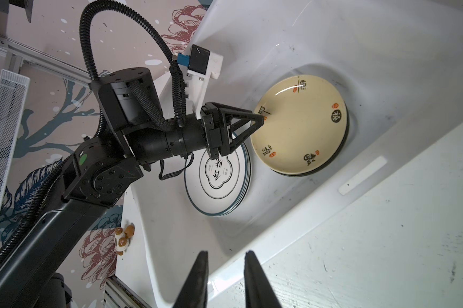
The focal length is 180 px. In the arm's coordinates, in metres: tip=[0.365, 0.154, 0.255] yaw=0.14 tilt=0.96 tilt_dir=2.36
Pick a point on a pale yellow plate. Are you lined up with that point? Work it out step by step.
Pale yellow plate: pixel (298, 140)
Going straight down, the gripper lands at: (290, 236)
Gap right in the image ≈ -0.023 m, after correcting for the viewing angle (in raw pixels, the point is right of the landing spot)
Gap up in the image ≈ 0.122 m
Image right, in the arm's axes = (cos(yaw), sin(yaw)) = (cos(0.14), sin(0.14)) = (0.990, 0.140)
Image up, in the arm's axes = (-sin(yaw), cos(yaw)) = (-0.140, 0.990)
Move = gap right × image right + gap up × image up = -0.023 × (0.990, 0.140) + 0.122 × (-0.140, 0.990) = (-0.040, 0.118) m
Target = tip + move = (0.365, 0.154) + (-0.040, 0.118) = (0.325, 0.272) m
Distance to move = √((-0.040)² + 0.118²) = 0.125 m
Lined up (within 0.02 m)? 0.125 ≥ 0.02, so no
